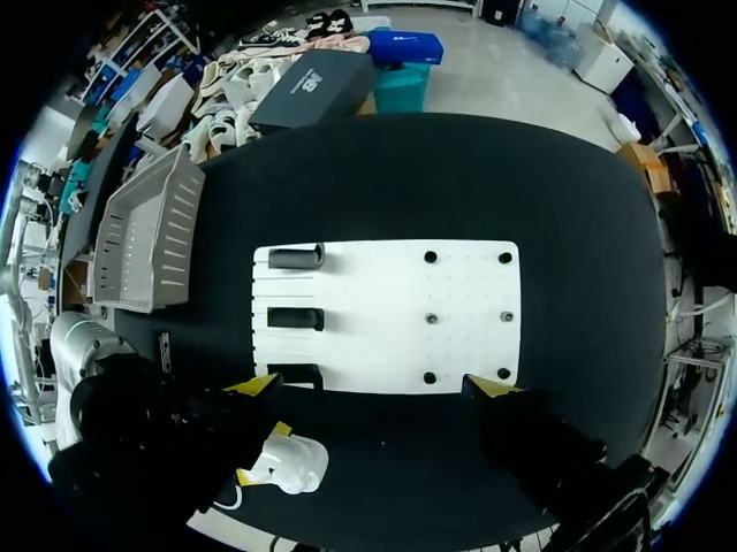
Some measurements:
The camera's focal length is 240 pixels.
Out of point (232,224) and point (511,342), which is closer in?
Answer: point (511,342)
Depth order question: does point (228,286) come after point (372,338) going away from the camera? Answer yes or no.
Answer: Yes.
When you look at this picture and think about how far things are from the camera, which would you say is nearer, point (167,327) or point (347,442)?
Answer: point (347,442)
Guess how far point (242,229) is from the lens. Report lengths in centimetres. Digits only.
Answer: 27.9
